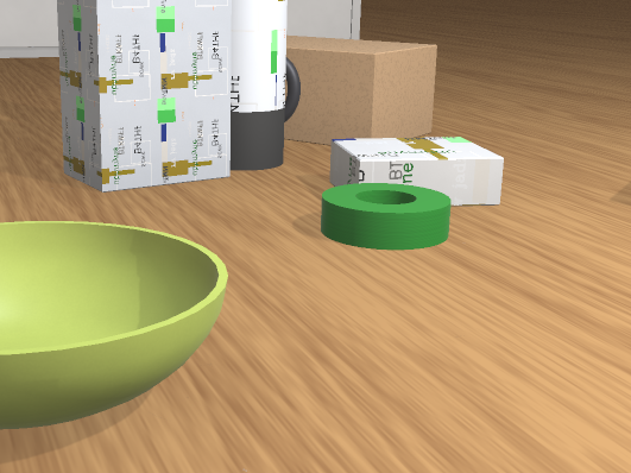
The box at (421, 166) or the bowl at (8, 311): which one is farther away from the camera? box
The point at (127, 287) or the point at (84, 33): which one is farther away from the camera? point at (84, 33)
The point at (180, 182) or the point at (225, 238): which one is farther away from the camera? point at (180, 182)
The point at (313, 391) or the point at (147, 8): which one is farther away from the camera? point at (147, 8)
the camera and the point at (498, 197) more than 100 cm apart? no
